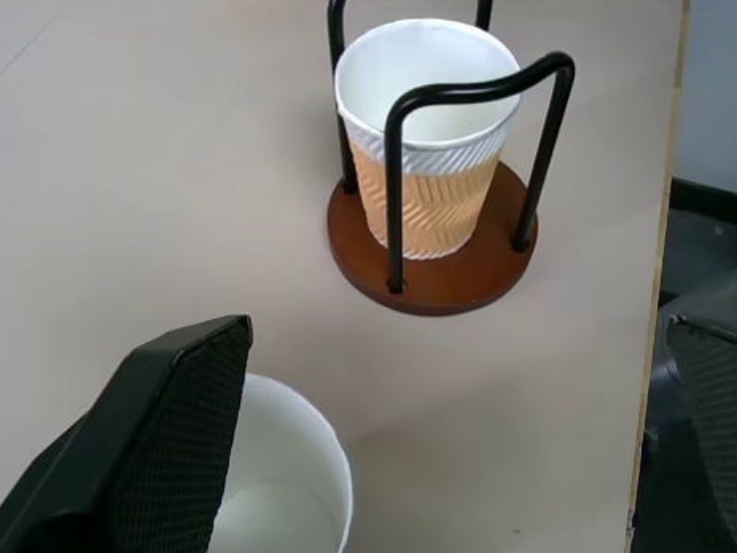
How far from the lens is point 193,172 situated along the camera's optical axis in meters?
0.35

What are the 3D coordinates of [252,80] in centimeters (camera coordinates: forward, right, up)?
(38.4, -7.0, 11.9)

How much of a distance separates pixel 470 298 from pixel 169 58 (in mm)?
249

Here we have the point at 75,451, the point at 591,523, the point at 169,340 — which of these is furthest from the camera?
the point at 591,523

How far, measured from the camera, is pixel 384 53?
0.844 ft

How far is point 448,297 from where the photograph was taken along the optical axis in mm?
295

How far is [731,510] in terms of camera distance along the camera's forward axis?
0.277ft

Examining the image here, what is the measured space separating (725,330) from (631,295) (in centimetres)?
22.5

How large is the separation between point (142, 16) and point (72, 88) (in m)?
0.07

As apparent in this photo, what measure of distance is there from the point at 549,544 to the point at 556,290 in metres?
0.12

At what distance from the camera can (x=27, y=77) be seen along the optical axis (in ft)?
1.30

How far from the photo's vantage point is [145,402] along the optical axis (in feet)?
0.23

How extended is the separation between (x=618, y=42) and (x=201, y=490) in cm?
40.0

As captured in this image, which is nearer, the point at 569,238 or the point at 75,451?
the point at 75,451

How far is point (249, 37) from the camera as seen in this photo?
40.5 centimetres

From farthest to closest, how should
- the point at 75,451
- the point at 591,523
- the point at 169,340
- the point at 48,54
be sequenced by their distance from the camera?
the point at 48,54, the point at 591,523, the point at 169,340, the point at 75,451

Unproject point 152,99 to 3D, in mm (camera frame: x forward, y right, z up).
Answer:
(380, -129, 106)

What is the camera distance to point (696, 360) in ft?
0.31

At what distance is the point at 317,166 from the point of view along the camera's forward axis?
348mm

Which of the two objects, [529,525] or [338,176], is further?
[338,176]

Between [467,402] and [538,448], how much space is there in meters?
0.04

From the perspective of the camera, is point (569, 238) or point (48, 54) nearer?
point (569, 238)

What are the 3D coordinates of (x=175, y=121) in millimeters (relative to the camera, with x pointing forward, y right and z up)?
(370, -111, 90)
